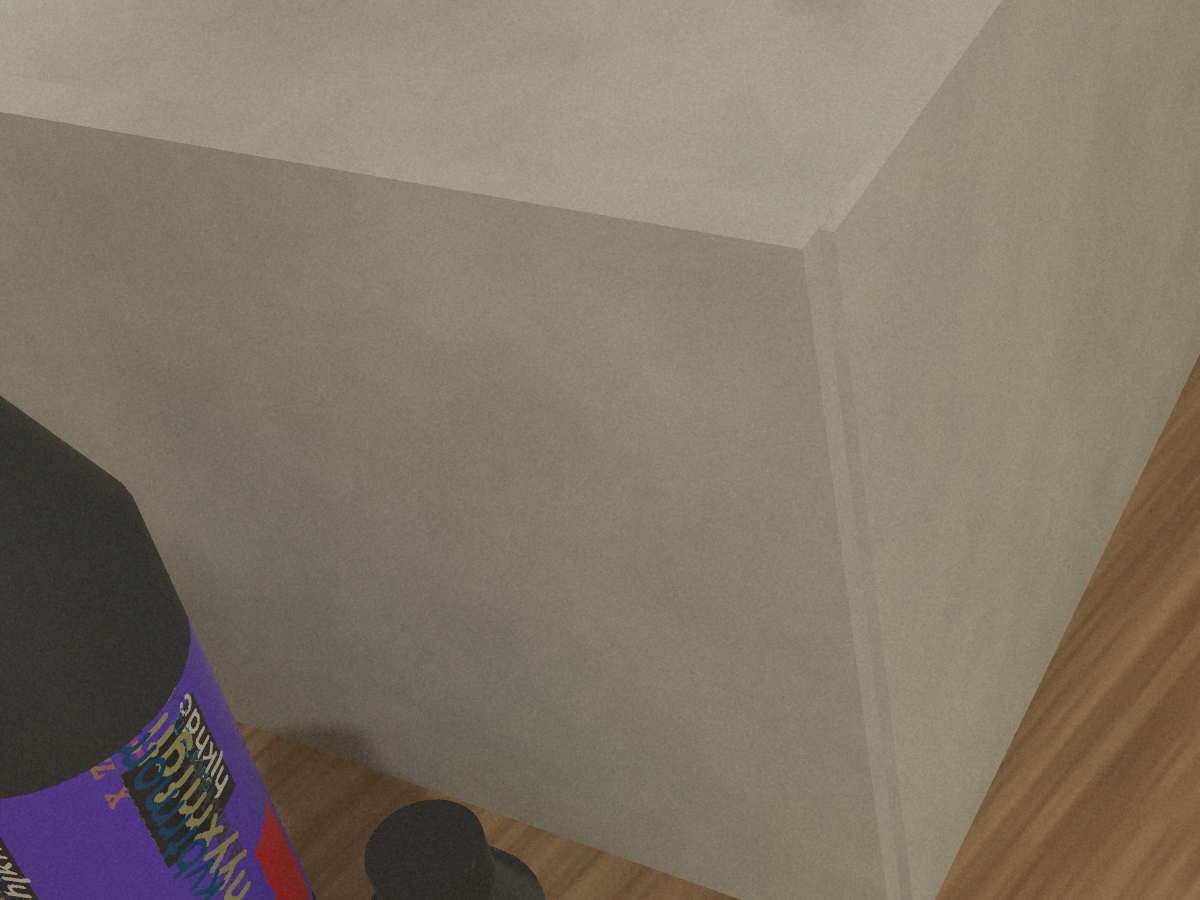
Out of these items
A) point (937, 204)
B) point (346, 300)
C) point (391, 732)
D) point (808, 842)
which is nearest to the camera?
point (937, 204)

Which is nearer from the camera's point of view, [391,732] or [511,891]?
[511,891]

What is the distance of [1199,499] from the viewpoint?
646 mm

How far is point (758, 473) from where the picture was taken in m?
0.429

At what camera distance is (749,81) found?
0.431m

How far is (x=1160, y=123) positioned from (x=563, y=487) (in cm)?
24.0

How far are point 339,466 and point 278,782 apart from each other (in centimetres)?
15.6

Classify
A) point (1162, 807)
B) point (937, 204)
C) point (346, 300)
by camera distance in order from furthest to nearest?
1. point (1162, 807)
2. point (346, 300)
3. point (937, 204)

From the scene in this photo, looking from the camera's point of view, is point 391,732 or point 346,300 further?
point 391,732

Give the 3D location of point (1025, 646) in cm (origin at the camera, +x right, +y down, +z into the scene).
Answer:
(12.8, 5.9, 57.4)

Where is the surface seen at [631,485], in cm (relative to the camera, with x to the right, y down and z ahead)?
(0.8, 0.8, 45.5)

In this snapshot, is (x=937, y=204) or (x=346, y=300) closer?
(x=937, y=204)

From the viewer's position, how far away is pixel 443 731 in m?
0.580

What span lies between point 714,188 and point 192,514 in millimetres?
236

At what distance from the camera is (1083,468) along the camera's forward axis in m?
0.590

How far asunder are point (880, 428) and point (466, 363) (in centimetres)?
10.0

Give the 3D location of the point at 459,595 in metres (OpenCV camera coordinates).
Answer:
(-0.039, 0.040, 0.525)

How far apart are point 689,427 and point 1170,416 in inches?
12.15

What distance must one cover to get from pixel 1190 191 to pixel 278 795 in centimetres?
36.1

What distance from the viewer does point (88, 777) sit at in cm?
43.5

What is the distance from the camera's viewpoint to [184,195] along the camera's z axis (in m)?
0.468

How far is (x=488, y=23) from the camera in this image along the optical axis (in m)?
0.474

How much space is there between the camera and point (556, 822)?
0.582 metres
